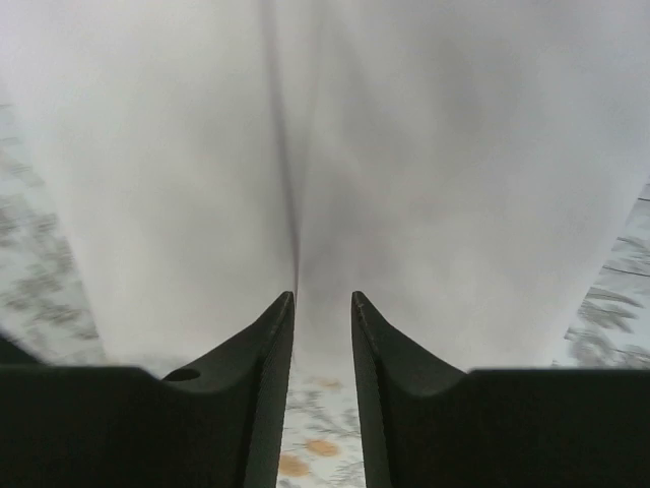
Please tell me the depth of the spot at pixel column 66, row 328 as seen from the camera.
23.2 cm.
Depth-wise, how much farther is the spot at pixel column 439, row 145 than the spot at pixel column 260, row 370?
5.5 cm.
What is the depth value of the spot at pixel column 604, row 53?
11.1 cm.
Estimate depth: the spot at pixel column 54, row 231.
18.9 cm.
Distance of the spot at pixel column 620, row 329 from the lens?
16.2 cm.
